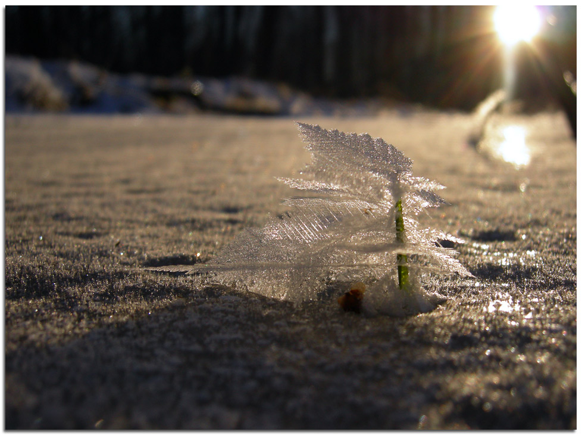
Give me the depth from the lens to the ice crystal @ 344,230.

0.128 meters.

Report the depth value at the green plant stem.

Roughly 0.126 meters.

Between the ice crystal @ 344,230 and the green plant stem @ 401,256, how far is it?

Around 0.012 meters, point to point.

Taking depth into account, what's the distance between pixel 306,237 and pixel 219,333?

Just about 0.026 meters.

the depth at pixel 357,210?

Its depth is about 0.129 meters.

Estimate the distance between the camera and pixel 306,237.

I'd say 0.130 meters.

